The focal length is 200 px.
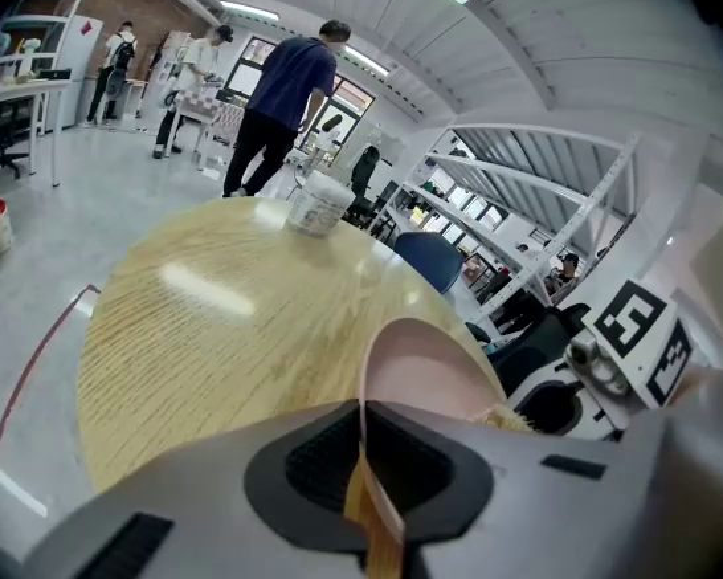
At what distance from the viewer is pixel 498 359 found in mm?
986

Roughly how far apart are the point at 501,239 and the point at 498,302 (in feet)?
1.25

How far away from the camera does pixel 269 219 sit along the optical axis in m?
0.26

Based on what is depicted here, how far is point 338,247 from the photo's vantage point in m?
0.32

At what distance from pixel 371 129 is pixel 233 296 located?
5531mm

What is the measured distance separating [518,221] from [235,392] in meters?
6.10

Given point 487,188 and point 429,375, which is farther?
point 487,188

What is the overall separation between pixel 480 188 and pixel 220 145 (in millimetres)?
4013

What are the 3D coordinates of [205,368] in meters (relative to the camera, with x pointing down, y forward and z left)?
(0.045, 0.093, 0.091)

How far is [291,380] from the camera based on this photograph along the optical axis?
123mm

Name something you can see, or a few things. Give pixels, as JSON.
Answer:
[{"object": "person", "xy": [289, 90]}]

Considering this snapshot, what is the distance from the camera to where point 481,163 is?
126.3cm

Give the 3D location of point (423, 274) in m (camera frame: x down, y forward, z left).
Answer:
(-0.084, 1.095, -0.345)

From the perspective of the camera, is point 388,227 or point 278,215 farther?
point 388,227

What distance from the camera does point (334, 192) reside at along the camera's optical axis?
25.2 centimetres

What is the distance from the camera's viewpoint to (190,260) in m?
0.14

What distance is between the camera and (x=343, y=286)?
247 mm

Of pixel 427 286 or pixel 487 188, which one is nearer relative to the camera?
pixel 427 286
